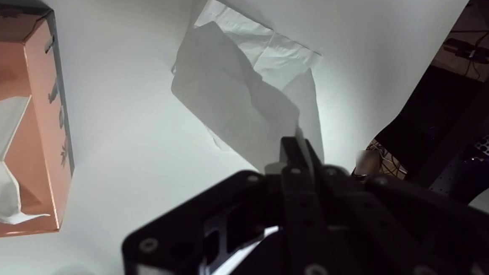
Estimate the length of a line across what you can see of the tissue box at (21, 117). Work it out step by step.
Actual size ≈ 25.4 cm
Edge pixels: (21, 6), (21, 234)
Apparent size = 234 − 6 = 228 px
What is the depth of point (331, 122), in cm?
56.7
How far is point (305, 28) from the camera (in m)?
0.45
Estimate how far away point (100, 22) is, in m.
0.38
